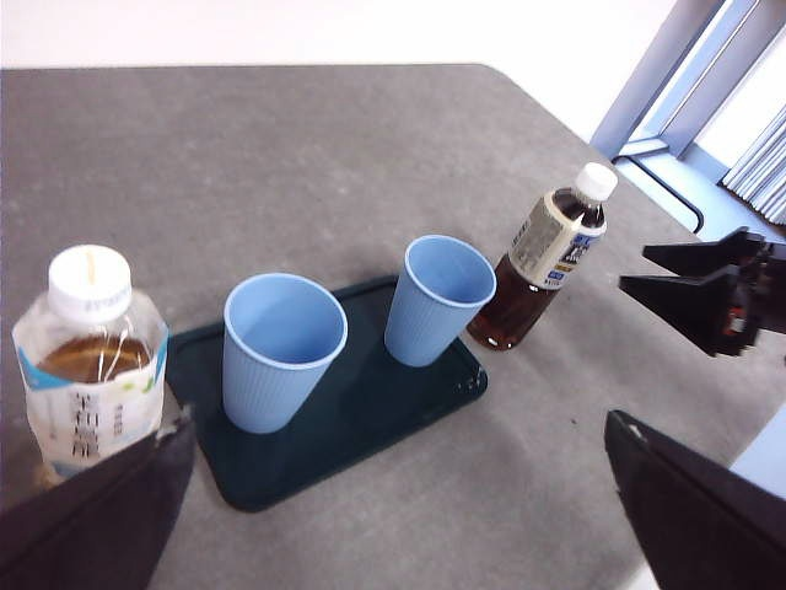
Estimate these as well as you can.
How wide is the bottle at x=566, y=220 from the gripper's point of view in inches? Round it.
Best guess: 2 inches.

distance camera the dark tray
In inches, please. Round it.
19 inches from the camera.

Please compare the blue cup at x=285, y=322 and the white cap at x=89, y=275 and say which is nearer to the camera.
Closer: the white cap

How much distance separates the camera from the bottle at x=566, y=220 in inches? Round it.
That's 18 inches.

